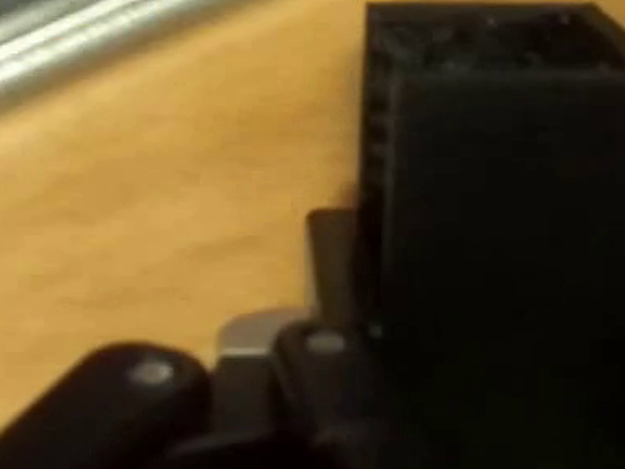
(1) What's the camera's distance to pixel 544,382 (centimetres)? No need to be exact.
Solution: 14
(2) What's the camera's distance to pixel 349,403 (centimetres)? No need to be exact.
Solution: 11
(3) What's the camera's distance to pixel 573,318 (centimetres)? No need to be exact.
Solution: 14
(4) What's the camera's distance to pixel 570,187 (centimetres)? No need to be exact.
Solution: 14
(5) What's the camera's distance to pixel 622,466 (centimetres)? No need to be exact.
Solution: 15
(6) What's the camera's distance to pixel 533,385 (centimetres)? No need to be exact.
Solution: 14
